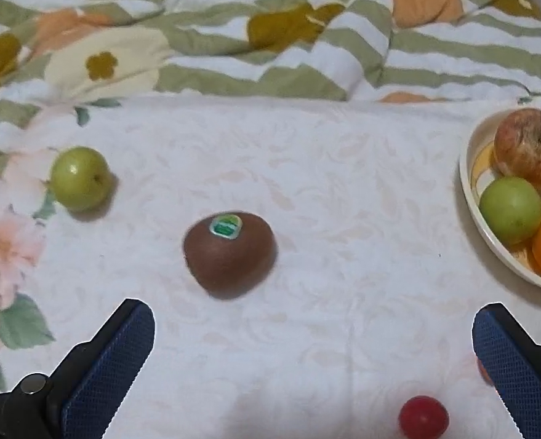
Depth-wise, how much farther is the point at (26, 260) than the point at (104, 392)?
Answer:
With the point at (104, 392) set to zero depth, the point at (26, 260) sits at 209 mm.
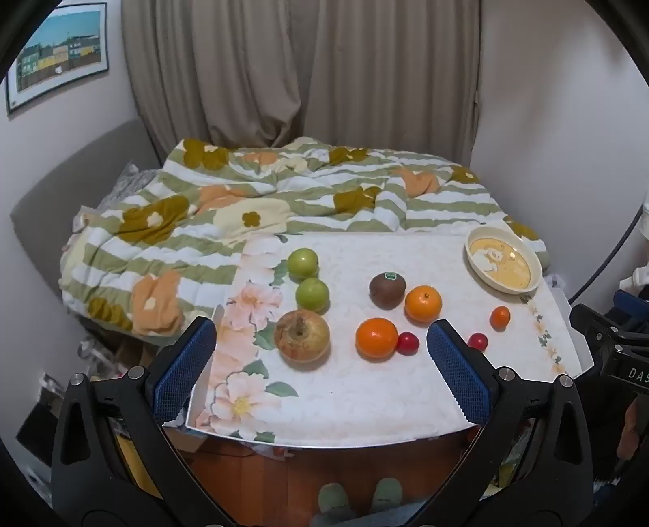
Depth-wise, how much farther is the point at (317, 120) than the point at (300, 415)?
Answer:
With the point at (300, 415) set to zero depth, the point at (317, 120) sits at 1109 mm.
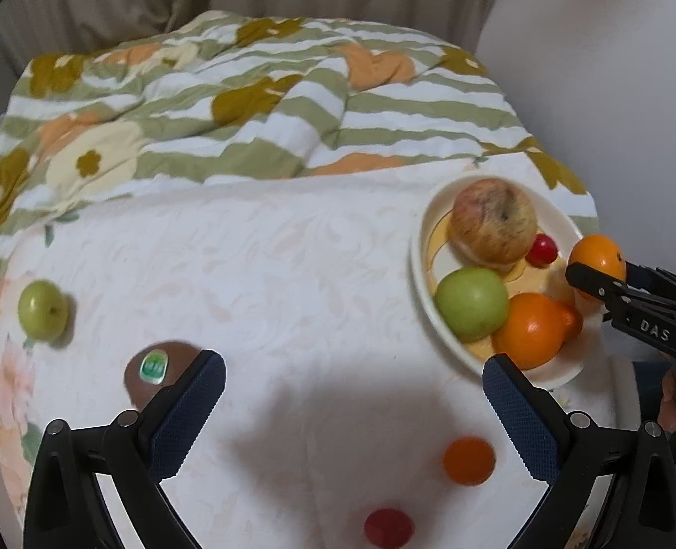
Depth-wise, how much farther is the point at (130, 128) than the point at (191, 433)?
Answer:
With the point at (191, 433) set to zero depth, the point at (130, 128) sits at 407 mm.
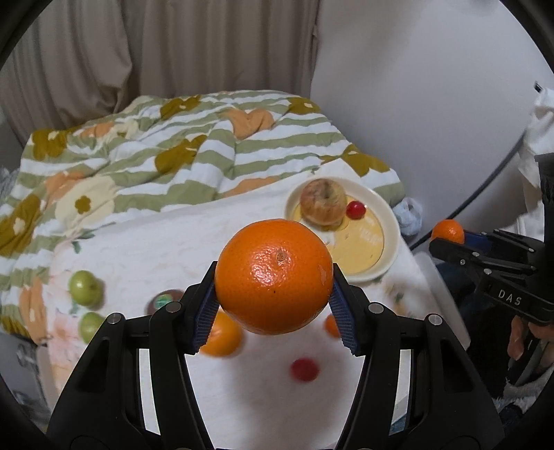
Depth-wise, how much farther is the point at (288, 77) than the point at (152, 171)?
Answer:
With the point at (152, 171) set to zero depth, the point at (288, 77) sits at 651 mm.
